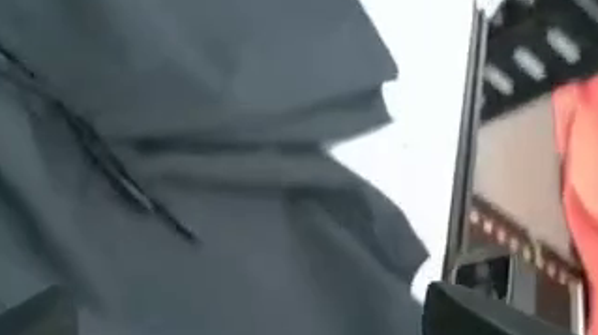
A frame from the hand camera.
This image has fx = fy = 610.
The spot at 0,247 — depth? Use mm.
About 257 millimeters
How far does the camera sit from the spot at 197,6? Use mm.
About 383 millimeters
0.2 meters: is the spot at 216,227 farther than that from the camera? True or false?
True
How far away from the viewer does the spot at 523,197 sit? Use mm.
About 2318 millimeters
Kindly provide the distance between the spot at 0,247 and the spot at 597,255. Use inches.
About 99.2 inches
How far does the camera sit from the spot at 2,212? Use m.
About 0.262 meters
